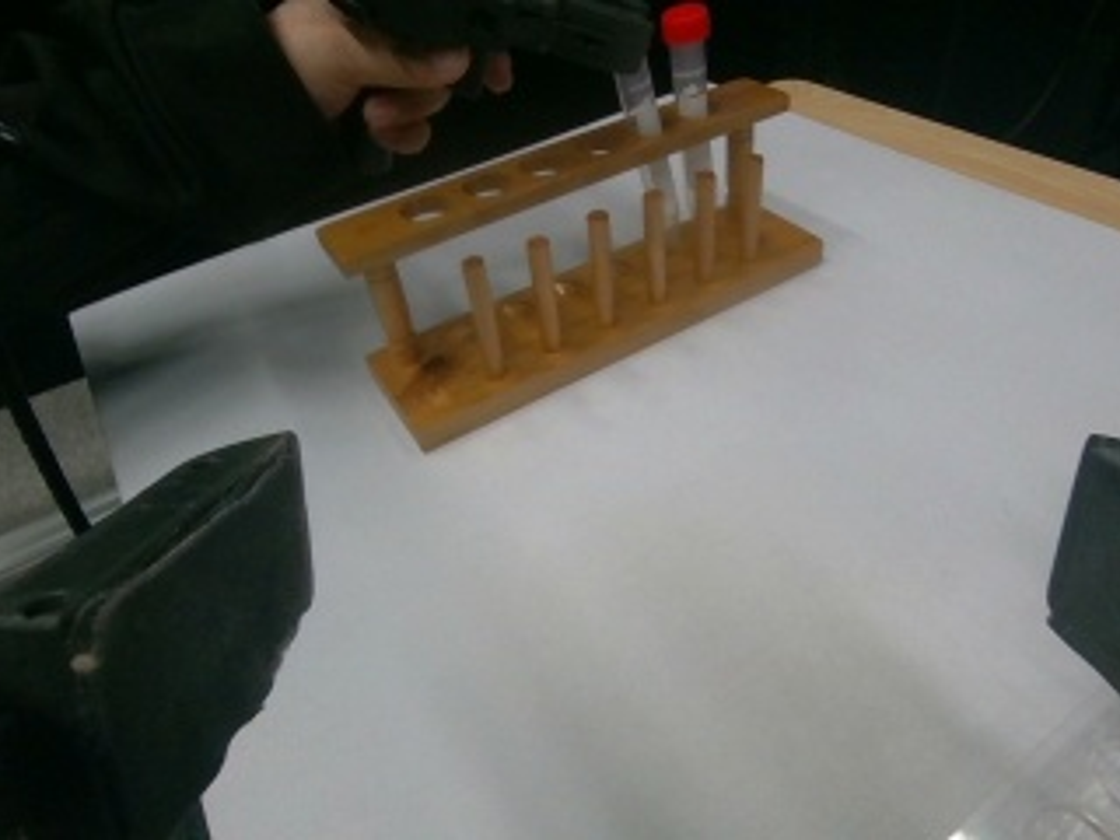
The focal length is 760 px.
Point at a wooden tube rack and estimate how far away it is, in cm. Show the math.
Pixel: (463, 369)
Endpoints: (387, 333), (761, 185)
Size in pixels = sqrt((761 - 387)**2 + (333 - 185)**2) = 402 px
Actual size ~ 19.4 cm
Depth = focal length * actual size / size in pixels = 760 * 19.4 / 402 = 36.7 cm
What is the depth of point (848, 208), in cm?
46.3
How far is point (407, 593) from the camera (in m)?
0.282
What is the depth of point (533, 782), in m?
0.227
